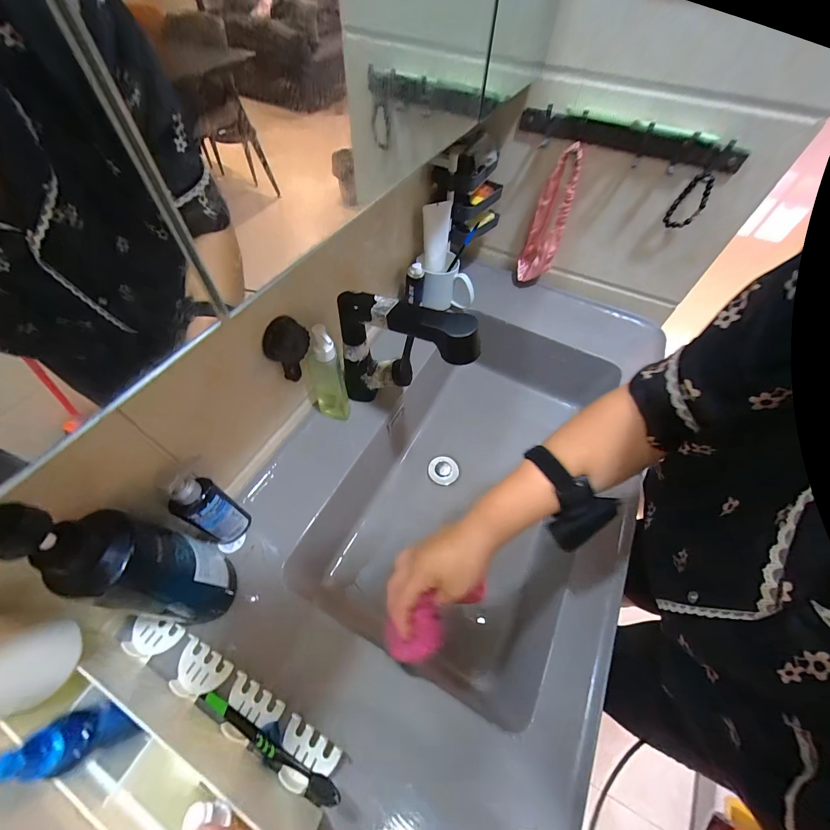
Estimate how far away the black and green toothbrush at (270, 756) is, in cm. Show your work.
Edge pixels: (200, 695), (338, 804)
Physical span across the line of sight ≈ 16.5 cm
Apparent span = √((338 - 200)² + (804 - 695)²) = 176 px
Focal length ≈ 350 px
Depth = focal length × physical span / apparent span = 350 × 16.5 / 176 = 32.8 cm
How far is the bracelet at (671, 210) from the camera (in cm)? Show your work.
Edge pixels: (712, 173), (666, 229)
Physical span across the line of sight ≈ 11.2 cm
Apparent span = √((712 - 666)² + (229 - 173)²) = 72 px
Depth = focal length × physical span / apparent span = 350 × 11.2 / 72 = 54.4 cm
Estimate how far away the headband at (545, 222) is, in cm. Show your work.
Edge pixels: (577, 142), (527, 283)
Physical span across the line of sight ≈ 28.0 cm
Apparent span = √((577 - 527)² + (283 - 142)²) = 150 px
Depth = focal length × physical span / apparent span = 350 × 28.0 / 150 = 65.3 cm
